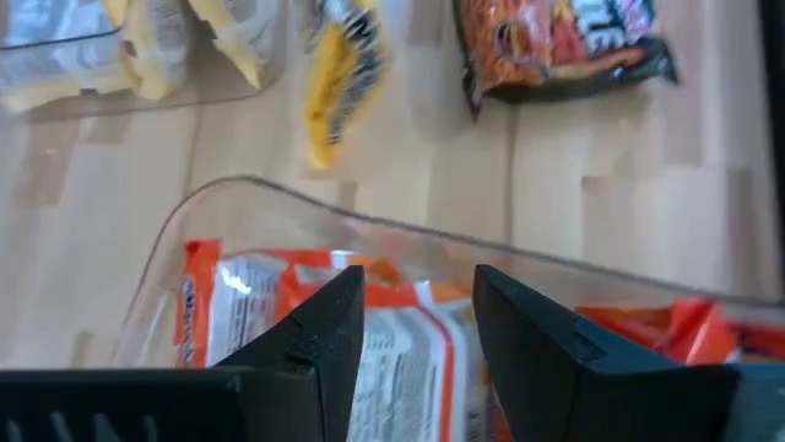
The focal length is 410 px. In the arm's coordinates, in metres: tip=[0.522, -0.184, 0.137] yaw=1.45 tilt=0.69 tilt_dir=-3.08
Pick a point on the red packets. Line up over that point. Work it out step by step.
Red packets: pixel (405, 332)
Spot straight below the gripper: (436, 312)
Gap right in the image: about -0.012 m
Gap up in the image: about -0.009 m
Image right, in the arm's axes = (cos(yaw), sin(yaw)) = (cos(1.45), sin(1.45)) = (0.121, 0.993)
Image up, in the arm's axes = (-sin(yaw), cos(yaw)) = (-0.993, 0.121)
Move = gap right * image right + gap up * image up = -0.012 * (0.121, 0.993) + (-0.009) * (-0.993, 0.121) = (0.007, -0.013) m
Target = tip + move = (0.522, -0.184) + (0.007, -0.013) = (0.529, -0.197) m
Distance to move = sqrt(0.007^2 + (-0.013)^2) = 0.015 m
Already lined up (within 0.02 m)? 0.015 < 0.02, so yes
